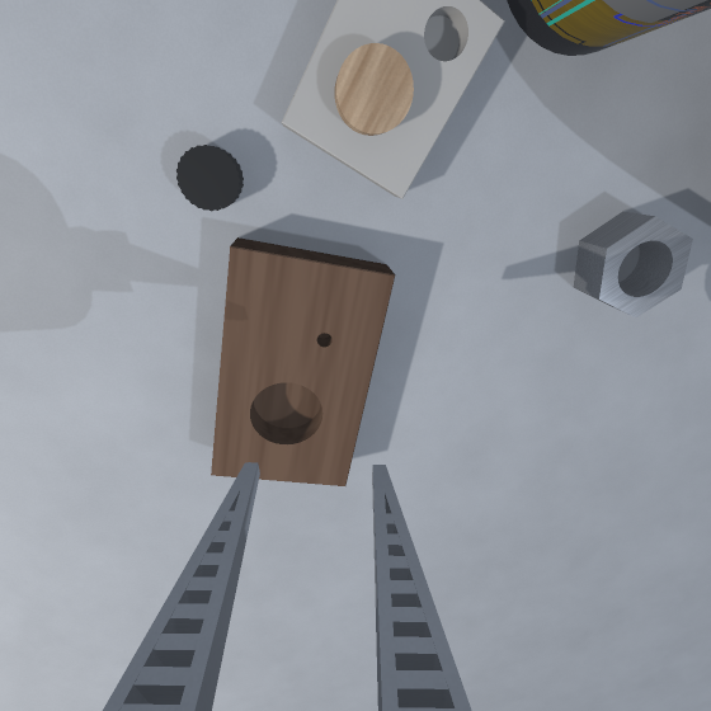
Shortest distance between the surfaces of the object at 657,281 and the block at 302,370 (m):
0.090 m
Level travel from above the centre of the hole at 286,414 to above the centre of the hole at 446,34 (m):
0.157 m
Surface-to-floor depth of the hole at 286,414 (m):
0.014 m
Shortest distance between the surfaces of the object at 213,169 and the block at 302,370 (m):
0.013 m
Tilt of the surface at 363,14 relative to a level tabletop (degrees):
0 deg
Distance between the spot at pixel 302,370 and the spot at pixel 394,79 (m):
0.113 m
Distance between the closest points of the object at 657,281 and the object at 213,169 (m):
0.151 m
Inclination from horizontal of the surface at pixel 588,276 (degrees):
90 deg
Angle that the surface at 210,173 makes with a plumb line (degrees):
90 deg
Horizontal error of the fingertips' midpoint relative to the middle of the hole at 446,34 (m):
0.133 m
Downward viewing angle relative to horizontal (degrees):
65 deg
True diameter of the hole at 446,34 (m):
0.015 m
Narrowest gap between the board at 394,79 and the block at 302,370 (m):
0.029 m
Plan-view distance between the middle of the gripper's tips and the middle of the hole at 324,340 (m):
0.015 m
